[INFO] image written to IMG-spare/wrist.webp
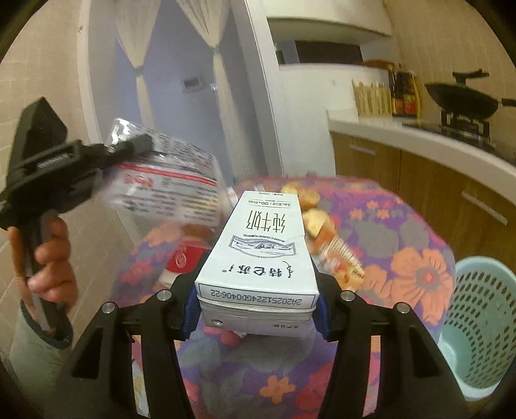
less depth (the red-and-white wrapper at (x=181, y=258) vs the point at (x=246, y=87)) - the red-and-white wrapper at (x=181, y=258)
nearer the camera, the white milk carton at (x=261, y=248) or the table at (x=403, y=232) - the white milk carton
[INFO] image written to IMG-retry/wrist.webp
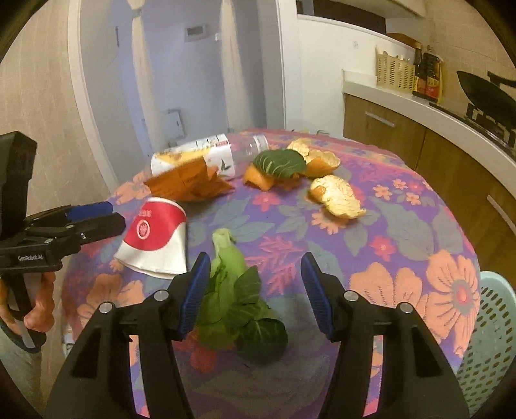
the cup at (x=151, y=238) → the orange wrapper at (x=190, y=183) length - 6.8 cm
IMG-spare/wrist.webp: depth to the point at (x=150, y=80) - 88.4 cm
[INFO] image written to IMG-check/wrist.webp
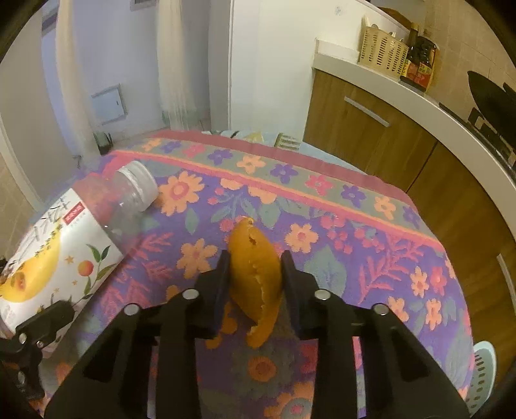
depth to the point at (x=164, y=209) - 16.7 cm
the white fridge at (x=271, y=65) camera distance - 40.9 cm
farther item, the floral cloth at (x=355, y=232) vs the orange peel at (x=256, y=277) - the floral cloth
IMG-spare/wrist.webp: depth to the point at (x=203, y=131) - 159.7 cm
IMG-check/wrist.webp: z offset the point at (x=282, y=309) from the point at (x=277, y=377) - 3.0 cm
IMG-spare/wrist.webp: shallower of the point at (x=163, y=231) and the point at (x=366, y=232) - the point at (x=366, y=232)
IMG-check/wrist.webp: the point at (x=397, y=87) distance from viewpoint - 25.1 cm
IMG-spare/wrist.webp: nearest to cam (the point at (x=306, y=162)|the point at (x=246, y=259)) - the point at (x=246, y=259)
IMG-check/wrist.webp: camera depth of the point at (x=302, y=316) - 6.9 cm
